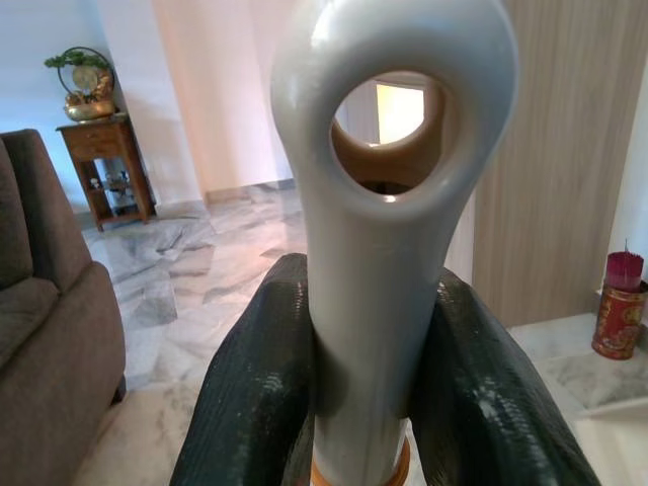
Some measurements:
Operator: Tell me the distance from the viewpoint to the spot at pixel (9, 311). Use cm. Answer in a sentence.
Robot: The camera is separated from the spot at pixel (9, 311) by 79.0cm.
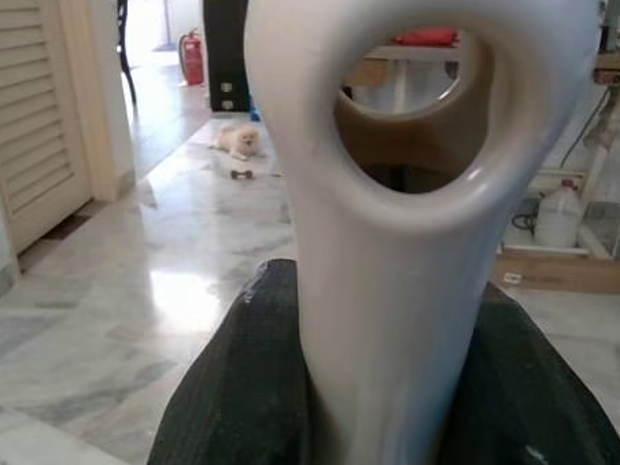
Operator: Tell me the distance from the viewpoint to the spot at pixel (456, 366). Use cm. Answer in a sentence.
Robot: The camera is separated from the spot at pixel (456, 366) by 6.7cm.
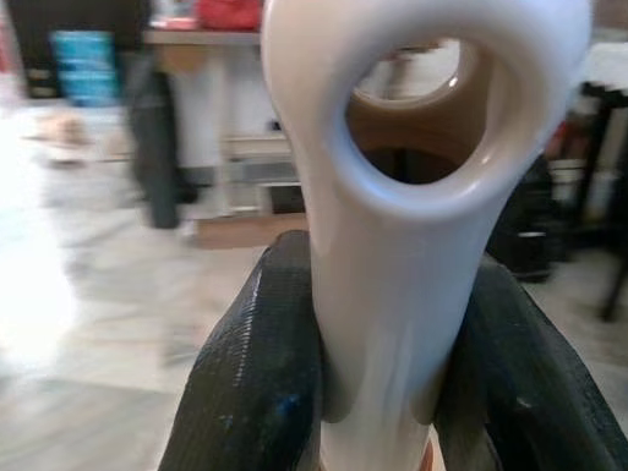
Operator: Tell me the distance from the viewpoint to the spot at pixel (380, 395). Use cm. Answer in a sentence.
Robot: The camera is separated from the spot at pixel (380, 395) by 7.0cm.
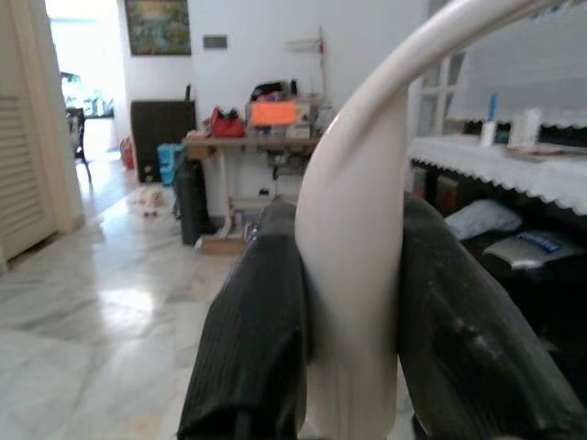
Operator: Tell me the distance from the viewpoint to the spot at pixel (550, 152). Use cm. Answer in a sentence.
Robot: The camera is separated from the spot at pixel (550, 152) by 104.7cm.
